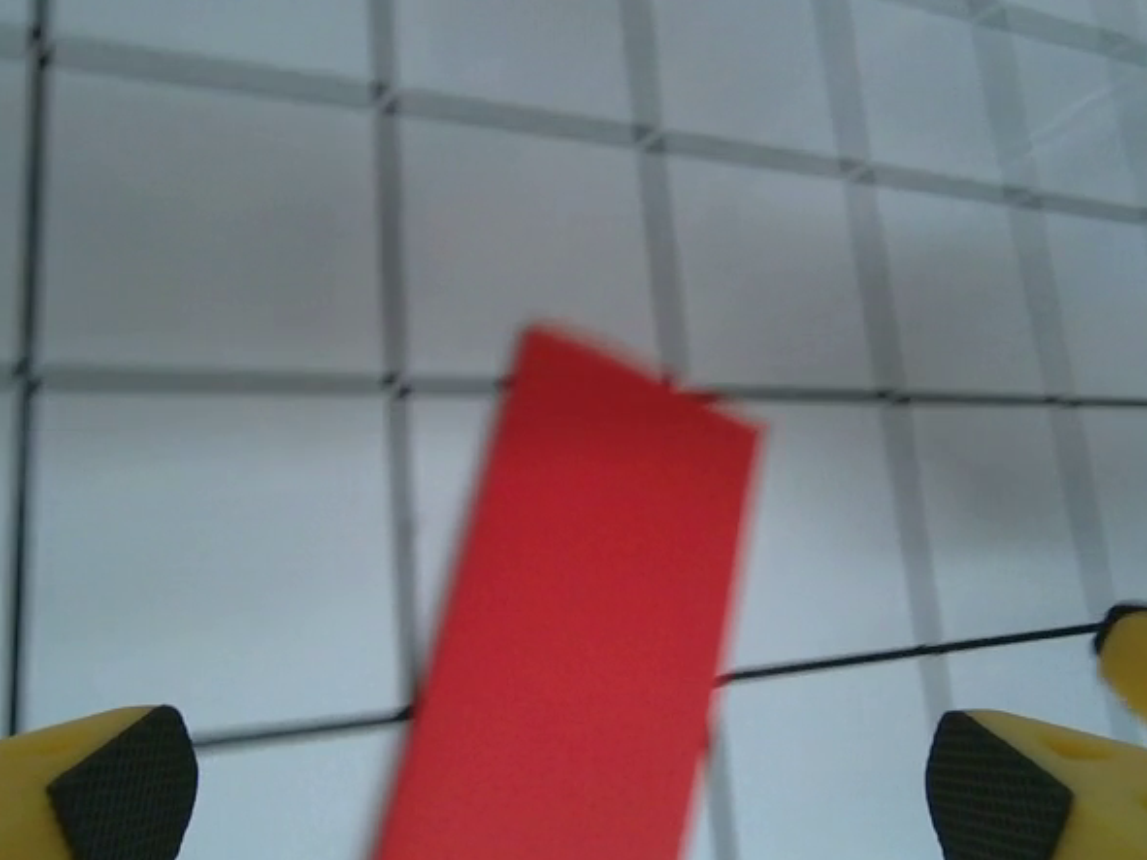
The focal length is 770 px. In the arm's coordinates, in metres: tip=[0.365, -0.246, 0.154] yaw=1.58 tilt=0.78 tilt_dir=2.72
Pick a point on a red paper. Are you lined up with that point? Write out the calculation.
Red paper: pixel (538, 814)
Where the gripper would land if lowered vertically: (370, 686)
Error right in the image ~ 0.052 m
Error up in the image ~ -0.038 m
Image right, in the arm's axes = (cos(yaw), sin(yaw)) = (cos(1.58), sin(1.58)) = (-0.009, 1.000)
Image up, in the arm's axes = (-sin(yaw), cos(yaw)) = (-1.000, -0.009)
Move = error right * image right + error up * image up = 0.052 * (-0.009, 1.000) + (-0.038) * (-1.000, -0.009) = (0.038, 0.052) m
Goal = tip + move = (0.365, -0.246) + (0.038, 0.052) = (0.403, -0.194) m
Distance to move = sqrt(0.038**2 + 0.052**2) = 0.064 m
Lined up (within 0.02 m)? 0.064 >= 0.02, so no
